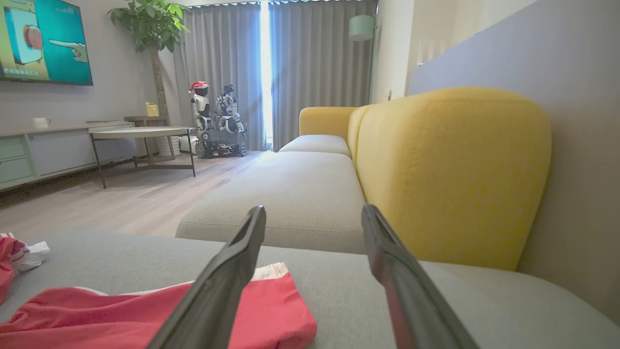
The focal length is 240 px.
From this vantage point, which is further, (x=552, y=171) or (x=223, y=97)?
(x=223, y=97)

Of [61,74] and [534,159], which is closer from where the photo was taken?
[534,159]

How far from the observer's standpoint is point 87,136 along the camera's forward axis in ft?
6.830

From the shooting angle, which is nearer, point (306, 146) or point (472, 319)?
point (472, 319)

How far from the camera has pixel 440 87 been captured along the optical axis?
42.95 inches

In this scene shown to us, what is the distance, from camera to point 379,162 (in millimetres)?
703

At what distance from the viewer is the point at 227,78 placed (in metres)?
3.600

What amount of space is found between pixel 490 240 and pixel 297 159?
0.989 m

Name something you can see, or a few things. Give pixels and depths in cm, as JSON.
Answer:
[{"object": "table", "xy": [141, 133], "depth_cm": 190.5}, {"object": "folded garment", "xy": [121, 315], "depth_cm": 23.9}]

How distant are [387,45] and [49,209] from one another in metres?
3.038

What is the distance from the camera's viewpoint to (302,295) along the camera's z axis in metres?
0.320

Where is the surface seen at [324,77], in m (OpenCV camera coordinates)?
(0.202, -1.695, 3.465)

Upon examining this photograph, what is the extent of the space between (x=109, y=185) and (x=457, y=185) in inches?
100.65

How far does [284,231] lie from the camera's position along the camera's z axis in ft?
2.036

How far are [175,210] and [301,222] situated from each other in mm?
1262

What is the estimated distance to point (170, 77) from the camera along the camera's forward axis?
348.1 cm

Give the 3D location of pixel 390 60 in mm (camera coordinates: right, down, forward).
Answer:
(727, -1215, 2153)

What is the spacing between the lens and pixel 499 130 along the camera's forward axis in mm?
445
